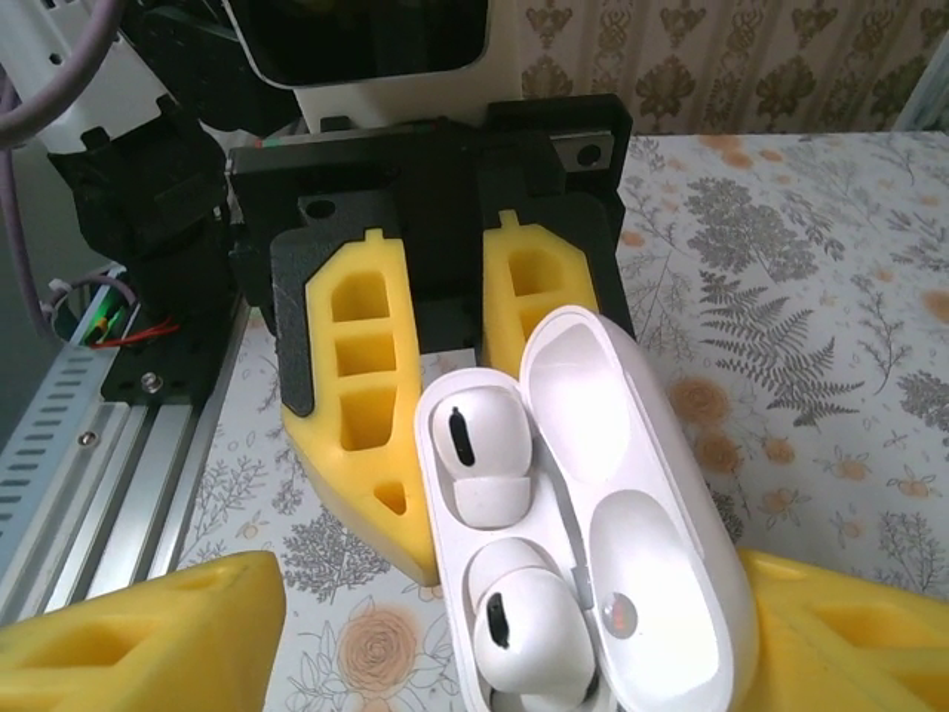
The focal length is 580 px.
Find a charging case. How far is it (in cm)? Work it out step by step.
Location: (620, 519)
Opposite edges: (434, 547), (709, 497)
Span in pixels = √((709 − 434)² + (547 − 497)²) = 280 px
Actual span ≈ 4.0 cm
Distance = focal length × actual span / span in pixels = 580 × 4.0 / 280 = 8.3 cm
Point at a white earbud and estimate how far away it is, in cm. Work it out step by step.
Location: (479, 423)
Opposite edges: (470, 389), (504, 525)
Span in pixels = √((504 − 470)² + (525 − 389)²) = 140 px
Actual span ≈ 2.2 cm
Distance = focal length × actual span / span in pixels = 580 × 2.2 / 140 = 9.1 cm
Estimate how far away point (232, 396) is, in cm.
39.2
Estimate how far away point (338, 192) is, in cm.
13.2
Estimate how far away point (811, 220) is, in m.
0.526
